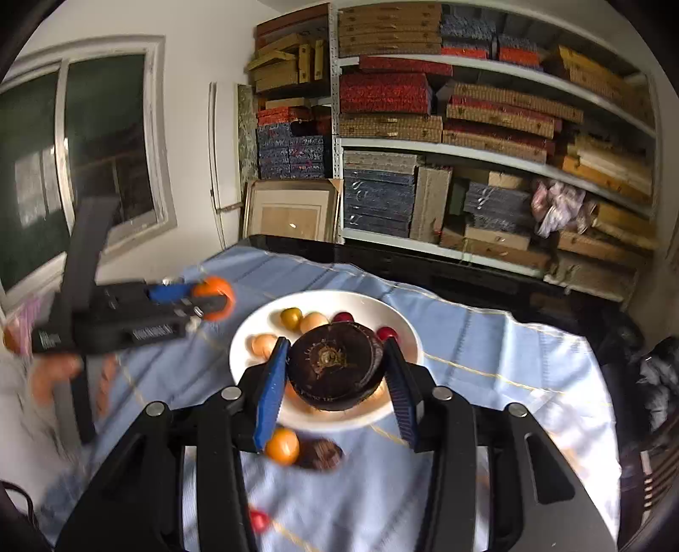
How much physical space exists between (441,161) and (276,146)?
101.3cm

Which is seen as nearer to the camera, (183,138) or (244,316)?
(244,316)

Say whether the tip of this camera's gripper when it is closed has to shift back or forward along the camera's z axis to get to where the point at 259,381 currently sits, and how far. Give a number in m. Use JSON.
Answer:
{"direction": "back", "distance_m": 0.040}

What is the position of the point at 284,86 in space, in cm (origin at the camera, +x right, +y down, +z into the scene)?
(-31.8, -118.2, 126.9)

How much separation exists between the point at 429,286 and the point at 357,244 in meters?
1.005

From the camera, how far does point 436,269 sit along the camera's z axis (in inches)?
23.49

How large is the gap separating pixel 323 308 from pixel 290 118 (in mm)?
1462

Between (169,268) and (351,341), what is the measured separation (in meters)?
1.469

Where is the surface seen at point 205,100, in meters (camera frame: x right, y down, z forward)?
(-0.755, -1.033, 1.111)

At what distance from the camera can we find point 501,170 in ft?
3.402

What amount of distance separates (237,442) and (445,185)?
1338mm

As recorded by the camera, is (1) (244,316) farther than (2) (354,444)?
Yes

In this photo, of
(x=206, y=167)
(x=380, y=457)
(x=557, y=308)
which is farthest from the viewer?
(x=206, y=167)

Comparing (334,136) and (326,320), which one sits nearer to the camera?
(326,320)

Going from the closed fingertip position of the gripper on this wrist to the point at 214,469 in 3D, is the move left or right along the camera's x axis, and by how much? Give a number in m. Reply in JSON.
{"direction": "left", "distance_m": 0.032}

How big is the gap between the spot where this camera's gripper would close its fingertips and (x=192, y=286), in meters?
0.174

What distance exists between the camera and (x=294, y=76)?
1199mm

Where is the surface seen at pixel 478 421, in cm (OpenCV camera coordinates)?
(4.7, 4.7, 6.7)

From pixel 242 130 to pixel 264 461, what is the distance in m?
1.732

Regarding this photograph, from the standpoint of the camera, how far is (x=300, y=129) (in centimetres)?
146.9

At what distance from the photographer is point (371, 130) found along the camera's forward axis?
44.82 inches

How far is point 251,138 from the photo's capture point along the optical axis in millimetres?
1486

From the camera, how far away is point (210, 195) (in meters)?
1.393

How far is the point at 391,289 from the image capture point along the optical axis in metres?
0.511

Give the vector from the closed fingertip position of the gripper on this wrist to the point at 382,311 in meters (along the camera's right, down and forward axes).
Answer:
(0.072, 0.016, 0.273)

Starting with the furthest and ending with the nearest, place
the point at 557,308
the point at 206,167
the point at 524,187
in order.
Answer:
the point at 206,167 > the point at 524,187 > the point at 557,308

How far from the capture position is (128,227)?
103.6 centimetres
